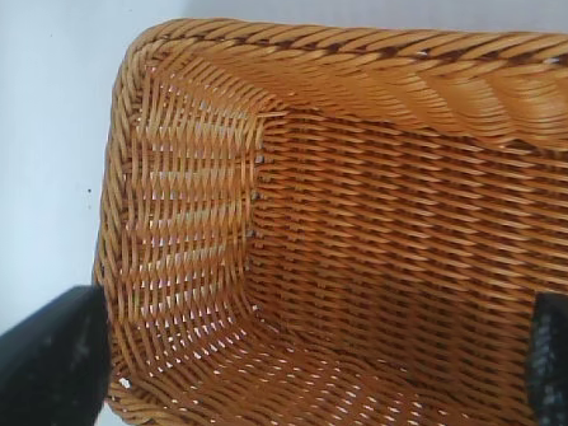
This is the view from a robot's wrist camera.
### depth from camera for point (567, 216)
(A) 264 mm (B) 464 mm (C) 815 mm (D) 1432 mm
A

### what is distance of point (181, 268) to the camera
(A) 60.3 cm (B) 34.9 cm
B

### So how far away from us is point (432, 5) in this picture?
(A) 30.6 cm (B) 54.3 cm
A

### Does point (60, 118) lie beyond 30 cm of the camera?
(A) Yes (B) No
A

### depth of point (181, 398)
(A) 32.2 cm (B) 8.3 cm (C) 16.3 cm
A

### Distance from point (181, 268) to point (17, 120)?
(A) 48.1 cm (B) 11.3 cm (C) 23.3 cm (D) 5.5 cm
C

